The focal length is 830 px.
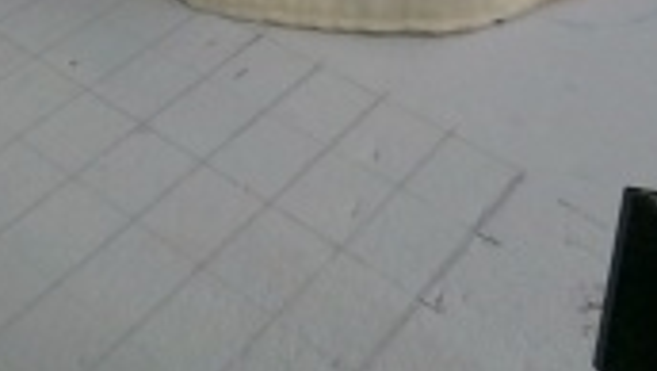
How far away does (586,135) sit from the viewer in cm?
21.7

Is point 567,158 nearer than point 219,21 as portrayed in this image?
Yes

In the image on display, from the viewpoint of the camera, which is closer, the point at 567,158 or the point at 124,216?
the point at 124,216

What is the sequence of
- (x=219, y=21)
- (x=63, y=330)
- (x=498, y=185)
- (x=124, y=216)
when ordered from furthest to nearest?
(x=219, y=21) → (x=498, y=185) → (x=124, y=216) → (x=63, y=330)

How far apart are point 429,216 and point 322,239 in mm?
25

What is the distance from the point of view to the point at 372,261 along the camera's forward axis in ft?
0.590

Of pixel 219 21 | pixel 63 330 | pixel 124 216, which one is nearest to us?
pixel 63 330

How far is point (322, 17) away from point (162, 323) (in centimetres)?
10.8

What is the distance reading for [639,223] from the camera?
0.330ft

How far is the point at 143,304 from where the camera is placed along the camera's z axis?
6.44 inches

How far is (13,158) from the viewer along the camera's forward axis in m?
0.185

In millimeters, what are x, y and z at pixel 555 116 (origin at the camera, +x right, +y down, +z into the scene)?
(55, -17, 221)

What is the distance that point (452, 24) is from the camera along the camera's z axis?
23.9cm

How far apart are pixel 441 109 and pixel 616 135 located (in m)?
0.042

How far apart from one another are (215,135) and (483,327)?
75mm

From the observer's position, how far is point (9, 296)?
16.0 centimetres

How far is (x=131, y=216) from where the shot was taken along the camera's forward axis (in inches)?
7.02

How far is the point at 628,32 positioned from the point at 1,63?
172mm

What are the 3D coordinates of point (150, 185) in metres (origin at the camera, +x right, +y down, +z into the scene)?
(-0.041, 0.000, 0.185)

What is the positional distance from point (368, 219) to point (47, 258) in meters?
0.070

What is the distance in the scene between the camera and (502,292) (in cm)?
17.9

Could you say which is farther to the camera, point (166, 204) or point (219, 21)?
point (219, 21)

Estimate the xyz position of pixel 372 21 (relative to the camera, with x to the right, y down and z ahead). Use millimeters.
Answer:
(11, -45, 235)
